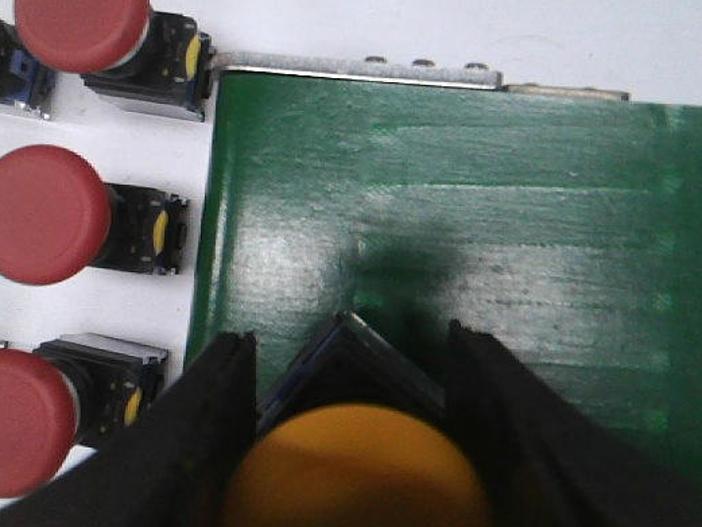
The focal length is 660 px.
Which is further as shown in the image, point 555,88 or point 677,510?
point 555,88

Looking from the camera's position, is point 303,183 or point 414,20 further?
point 414,20

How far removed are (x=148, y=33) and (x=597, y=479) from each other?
6.86 inches

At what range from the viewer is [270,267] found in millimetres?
178

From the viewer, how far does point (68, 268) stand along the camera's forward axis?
179mm

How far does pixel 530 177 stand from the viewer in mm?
173

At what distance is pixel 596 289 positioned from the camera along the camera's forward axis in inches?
6.72

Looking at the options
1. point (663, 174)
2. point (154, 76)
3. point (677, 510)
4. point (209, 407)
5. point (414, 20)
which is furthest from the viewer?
point (414, 20)

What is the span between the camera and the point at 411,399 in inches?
5.39

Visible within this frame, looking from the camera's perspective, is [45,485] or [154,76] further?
[154,76]

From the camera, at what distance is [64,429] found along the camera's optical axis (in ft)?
0.58

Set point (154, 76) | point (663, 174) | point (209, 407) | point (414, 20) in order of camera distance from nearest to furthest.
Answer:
point (209, 407) < point (663, 174) < point (154, 76) < point (414, 20)

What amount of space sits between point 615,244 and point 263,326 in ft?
0.31

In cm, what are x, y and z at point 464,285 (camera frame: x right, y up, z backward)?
(3.0, -0.6, -17.4)

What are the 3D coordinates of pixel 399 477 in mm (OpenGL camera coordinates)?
(7, -31, -97)

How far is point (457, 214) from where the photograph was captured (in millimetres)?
174

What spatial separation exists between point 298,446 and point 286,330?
78mm

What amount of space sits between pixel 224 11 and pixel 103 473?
217 millimetres

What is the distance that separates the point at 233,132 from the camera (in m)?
0.18

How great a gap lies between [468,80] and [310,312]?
0.245ft

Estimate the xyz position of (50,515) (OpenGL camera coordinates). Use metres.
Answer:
(-0.030, -0.025, -0.067)

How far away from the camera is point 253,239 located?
179 mm

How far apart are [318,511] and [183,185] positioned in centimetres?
18.1
